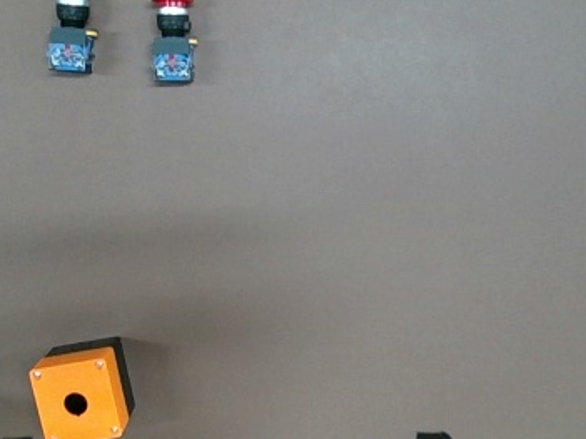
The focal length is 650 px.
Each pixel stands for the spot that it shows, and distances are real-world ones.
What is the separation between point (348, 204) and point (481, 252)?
14.1 centimetres

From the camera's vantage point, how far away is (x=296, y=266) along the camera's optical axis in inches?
25.30

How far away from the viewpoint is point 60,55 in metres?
0.578

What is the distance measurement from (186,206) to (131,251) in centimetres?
7.2

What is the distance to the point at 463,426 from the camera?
675 millimetres

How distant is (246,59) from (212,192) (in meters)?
0.132

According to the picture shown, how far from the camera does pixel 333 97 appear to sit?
617 millimetres

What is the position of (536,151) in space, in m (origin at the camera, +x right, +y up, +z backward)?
(0.235, 0.066, -0.631)

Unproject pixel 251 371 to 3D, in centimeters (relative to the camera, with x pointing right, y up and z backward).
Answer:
(-4.3, -15.4, -65.9)

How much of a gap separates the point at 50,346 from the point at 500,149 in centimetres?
48.8

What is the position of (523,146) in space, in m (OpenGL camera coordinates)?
(0.222, 0.071, -0.630)

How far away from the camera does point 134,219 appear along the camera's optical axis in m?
0.631

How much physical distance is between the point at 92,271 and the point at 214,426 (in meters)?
0.203

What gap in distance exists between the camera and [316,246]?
640 millimetres

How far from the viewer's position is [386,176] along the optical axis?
630 millimetres

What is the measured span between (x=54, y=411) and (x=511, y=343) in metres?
0.452

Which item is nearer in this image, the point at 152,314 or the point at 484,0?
the point at 484,0

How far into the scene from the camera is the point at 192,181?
2.054 ft

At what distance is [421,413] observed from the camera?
671 millimetres
